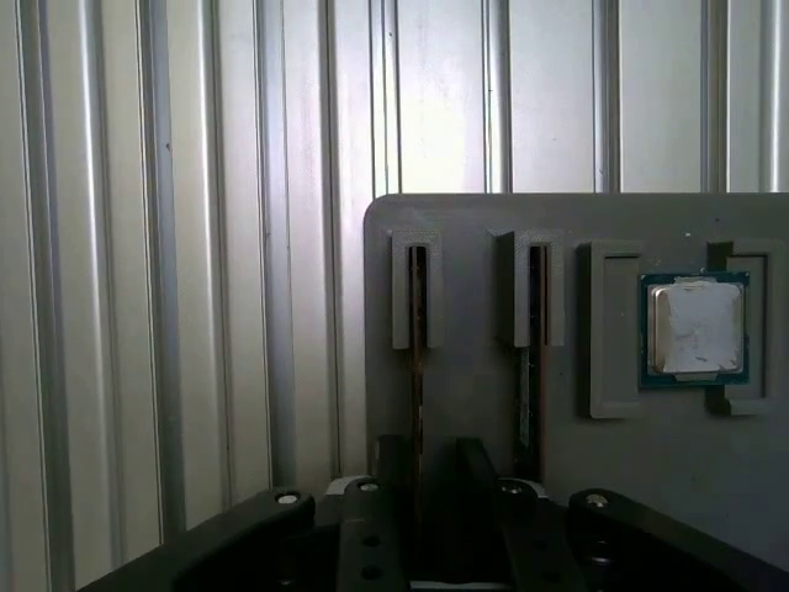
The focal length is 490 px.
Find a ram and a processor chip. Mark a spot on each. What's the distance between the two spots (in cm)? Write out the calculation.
Ram: at (418, 321), depth ≈ 14.4 cm
Processor chip: at (697, 326), depth ≈ 15.5 cm
Offset across the image ≈ 9.0 cm
Depth offset = 15.5 - 14.4 = 1.1 cm
Total distance = √(offset across the image² + depth offset²) = √(9.0² + 1.1²) = 9.1 cm
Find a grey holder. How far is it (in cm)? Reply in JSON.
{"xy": [469, 222], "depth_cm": 16.3}
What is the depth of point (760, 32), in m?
0.171
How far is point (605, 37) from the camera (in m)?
0.170
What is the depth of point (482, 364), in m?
0.164
